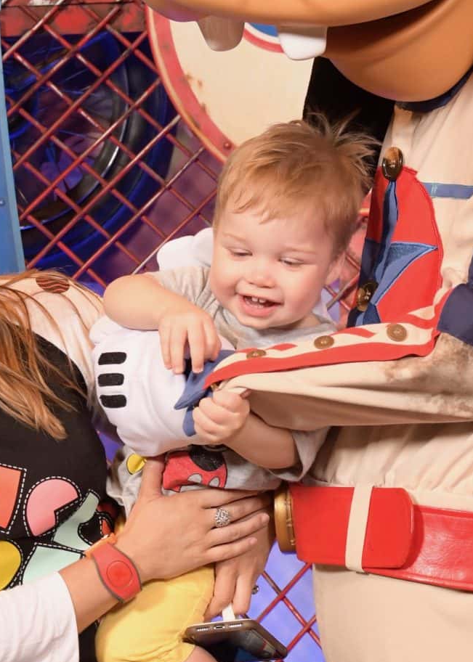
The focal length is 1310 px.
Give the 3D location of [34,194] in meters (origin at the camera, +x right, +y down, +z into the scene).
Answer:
(-0.33, -0.23, 2.15)

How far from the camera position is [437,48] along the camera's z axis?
102cm

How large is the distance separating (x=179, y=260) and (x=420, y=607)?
0.40 metres

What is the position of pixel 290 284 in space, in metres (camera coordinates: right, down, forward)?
(0.05, -0.04, 1.14)

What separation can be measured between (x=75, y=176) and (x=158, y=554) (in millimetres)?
1203

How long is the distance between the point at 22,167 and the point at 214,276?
3.46 feet

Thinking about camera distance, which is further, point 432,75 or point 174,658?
point 174,658

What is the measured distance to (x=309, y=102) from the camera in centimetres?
125

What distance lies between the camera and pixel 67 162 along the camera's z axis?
7.31 feet

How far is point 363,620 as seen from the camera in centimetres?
113

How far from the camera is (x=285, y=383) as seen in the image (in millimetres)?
1013

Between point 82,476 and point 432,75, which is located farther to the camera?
point 82,476

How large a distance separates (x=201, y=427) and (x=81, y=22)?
101cm

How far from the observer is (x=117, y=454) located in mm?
1311

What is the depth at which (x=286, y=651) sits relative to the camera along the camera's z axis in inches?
52.9

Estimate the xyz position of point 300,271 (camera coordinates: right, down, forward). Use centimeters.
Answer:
(6, -5, 114)

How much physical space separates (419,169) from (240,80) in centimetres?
77

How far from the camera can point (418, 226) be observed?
1073 millimetres

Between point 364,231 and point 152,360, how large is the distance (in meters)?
0.47

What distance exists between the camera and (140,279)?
3.98 ft
